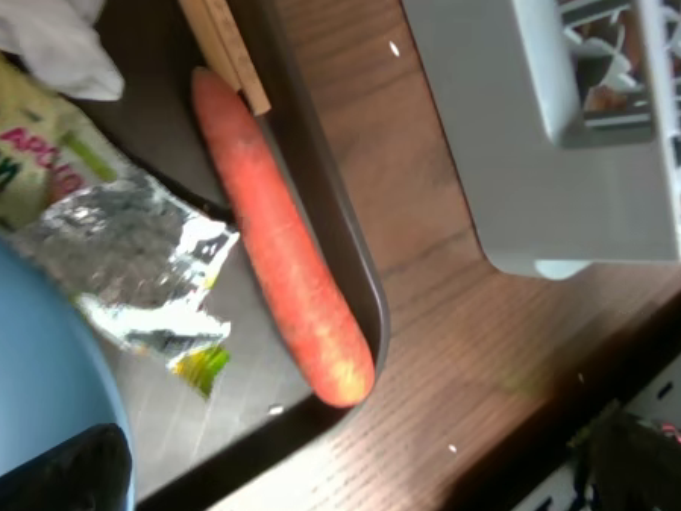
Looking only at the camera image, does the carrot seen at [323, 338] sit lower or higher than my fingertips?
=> higher
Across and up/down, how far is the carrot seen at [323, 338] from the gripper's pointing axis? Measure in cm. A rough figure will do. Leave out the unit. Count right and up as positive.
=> [-1, -3]
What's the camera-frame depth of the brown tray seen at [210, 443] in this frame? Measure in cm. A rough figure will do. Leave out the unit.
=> 20
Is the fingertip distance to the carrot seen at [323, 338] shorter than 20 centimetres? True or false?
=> true
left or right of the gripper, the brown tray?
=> left
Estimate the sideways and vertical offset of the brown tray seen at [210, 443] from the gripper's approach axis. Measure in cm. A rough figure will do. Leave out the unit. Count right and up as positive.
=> [-6, -8]
